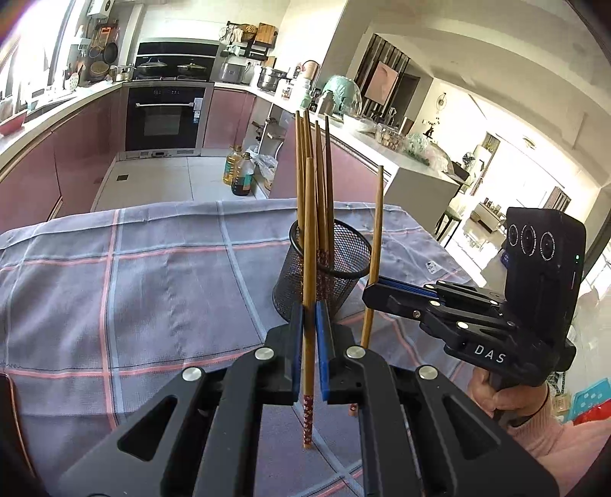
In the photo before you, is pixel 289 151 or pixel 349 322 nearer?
pixel 349 322

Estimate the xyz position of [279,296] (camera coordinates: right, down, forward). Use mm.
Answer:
(-31, 52, 249)

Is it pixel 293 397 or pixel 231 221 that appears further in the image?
pixel 231 221

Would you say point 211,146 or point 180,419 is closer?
point 180,419

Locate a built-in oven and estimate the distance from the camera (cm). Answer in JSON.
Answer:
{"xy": [164, 115], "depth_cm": 157.6}

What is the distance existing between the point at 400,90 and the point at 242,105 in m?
2.924

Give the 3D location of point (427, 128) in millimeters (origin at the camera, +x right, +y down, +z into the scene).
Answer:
(2369, -2360, 3804)

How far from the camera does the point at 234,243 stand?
31.2 cm

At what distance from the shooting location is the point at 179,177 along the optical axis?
5.505ft

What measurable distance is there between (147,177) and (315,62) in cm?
158.7

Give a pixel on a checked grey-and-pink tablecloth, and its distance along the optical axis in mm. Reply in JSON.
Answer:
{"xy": [153, 291], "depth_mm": 211}

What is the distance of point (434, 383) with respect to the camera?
0.057 m

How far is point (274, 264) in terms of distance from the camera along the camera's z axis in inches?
12.11

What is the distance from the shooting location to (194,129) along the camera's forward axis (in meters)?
1.836

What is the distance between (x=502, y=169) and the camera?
4.082 metres

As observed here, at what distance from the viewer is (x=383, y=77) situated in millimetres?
2799

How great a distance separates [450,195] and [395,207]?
2.216 feet

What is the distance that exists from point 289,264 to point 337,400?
0.540 ft

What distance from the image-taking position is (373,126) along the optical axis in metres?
1.006
